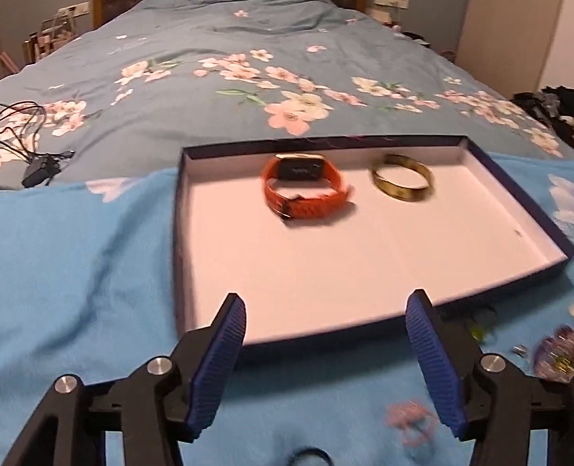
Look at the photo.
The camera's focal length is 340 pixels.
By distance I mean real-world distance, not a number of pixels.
Give an estimate of the distance between the point at (441, 70) and the point at (121, 279). A rough figure will do.
Answer: 45 inches
Give an estimate of the distance between the point at (246, 16) and the point at (438, 171). A rough figure will do.
Answer: 57 inches
Give an estimate of the distance between the point at (305, 49) and the point at (380, 390). A rough figure will do.
Answer: 43 inches
Work out which of the point at (380, 390) and the point at (305, 49) is closer to the camera.
Answer: the point at (380, 390)
